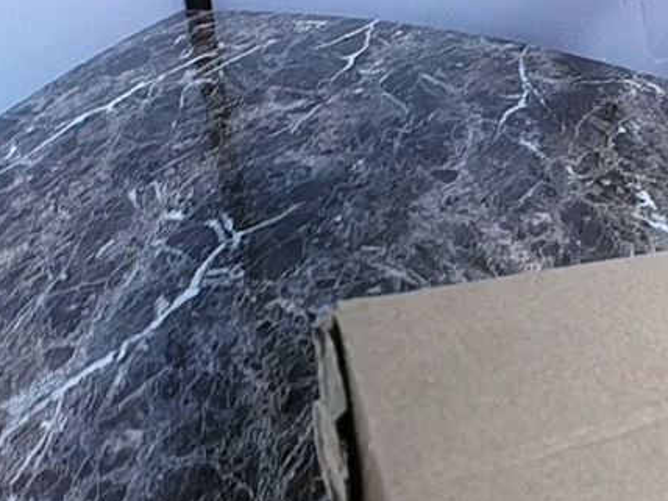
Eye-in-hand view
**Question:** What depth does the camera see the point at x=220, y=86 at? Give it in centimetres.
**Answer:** Its depth is about 45.7 centimetres.

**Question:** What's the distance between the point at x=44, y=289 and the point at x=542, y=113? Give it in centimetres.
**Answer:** 37.5 centimetres or so.

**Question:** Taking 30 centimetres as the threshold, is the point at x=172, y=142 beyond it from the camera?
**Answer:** yes

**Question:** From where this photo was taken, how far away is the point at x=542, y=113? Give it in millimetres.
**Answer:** Estimated at 397 millimetres.

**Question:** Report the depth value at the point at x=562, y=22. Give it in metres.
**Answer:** Maybe 0.547 metres.

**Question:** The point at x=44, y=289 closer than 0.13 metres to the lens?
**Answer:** no

